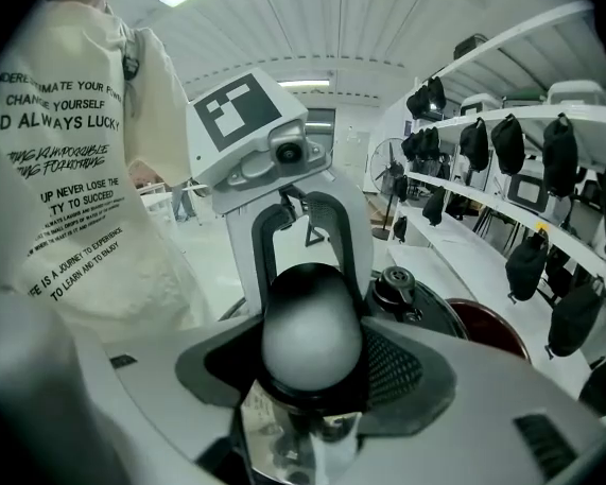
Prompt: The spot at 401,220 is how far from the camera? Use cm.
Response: 135.9 cm

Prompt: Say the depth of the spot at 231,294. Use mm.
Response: 1393 mm

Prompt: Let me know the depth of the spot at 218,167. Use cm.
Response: 10.7 cm

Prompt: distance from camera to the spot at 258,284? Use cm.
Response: 11.9 cm

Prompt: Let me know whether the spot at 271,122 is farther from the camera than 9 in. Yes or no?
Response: No

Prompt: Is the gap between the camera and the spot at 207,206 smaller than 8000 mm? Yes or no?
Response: Yes

